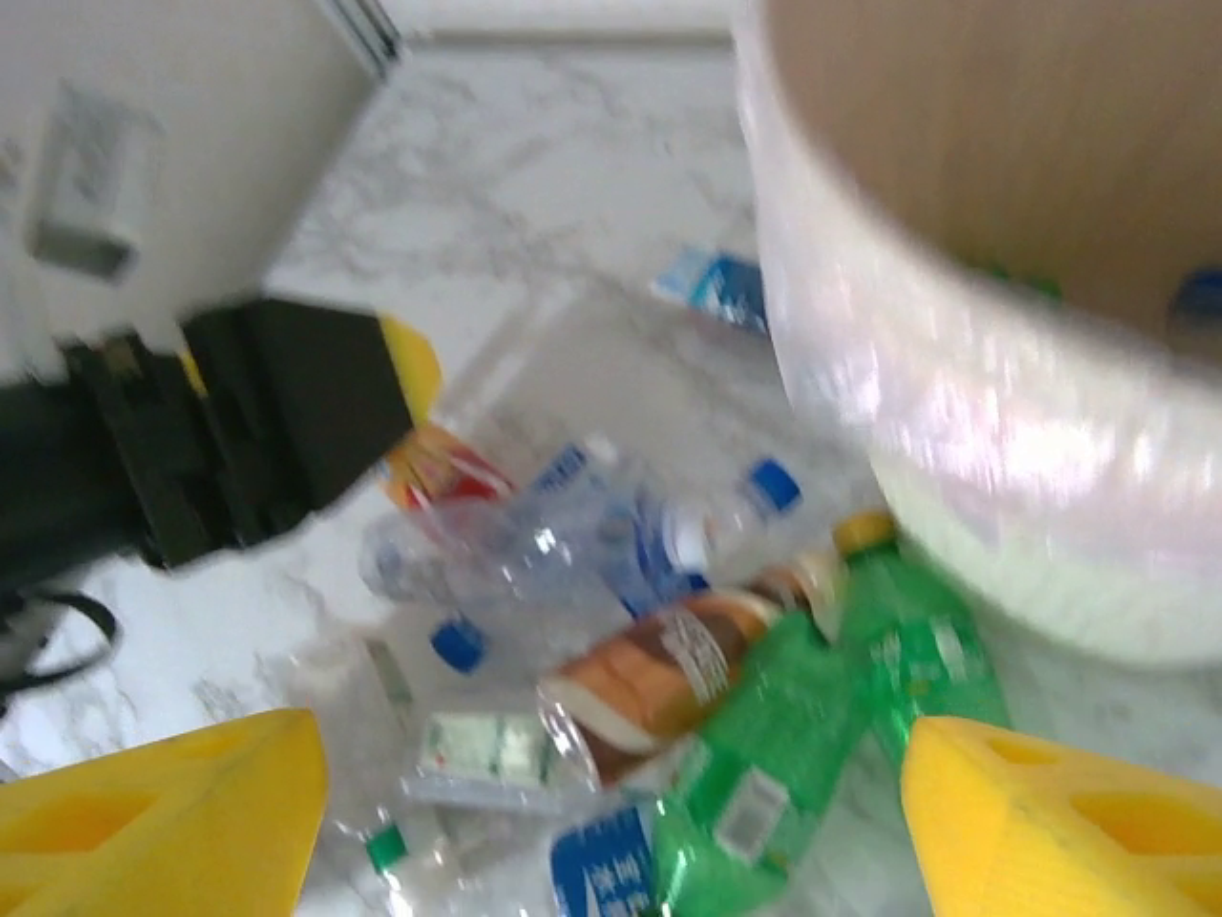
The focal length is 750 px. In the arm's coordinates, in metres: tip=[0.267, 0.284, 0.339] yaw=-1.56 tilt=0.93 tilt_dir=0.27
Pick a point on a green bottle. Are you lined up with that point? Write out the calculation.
Green bottle: at (739, 812)
Going straight down, the gripper lands at: (814, 808)
Error right in the picture ≈ -0.027 m
Error up in the picture ≈ -0.002 m
Picture right, in the arm's axes = (cos(yaw), sin(yaw)) = (cos(-1.56), sin(-1.56)) = (0.011, -1.000)
Picture up, in the arm's axes = (-sin(yaw), cos(yaw)) = (1.000, 0.011)
Move = error right * picture right + error up * picture up = -0.027 * (0.011, -1.000) + (-0.002) * (1.000, 0.011) = (-0.002, 0.027) m
New position = tip + move = (0.267, 0.284) + (-0.002, 0.027) = (0.265, 0.311) m
Length of the move = sqrt((-0.002)^2 + 0.027^2) = 0.027 m
Lined up (within 0.02 m)? 0.027 >= 0.02, so no
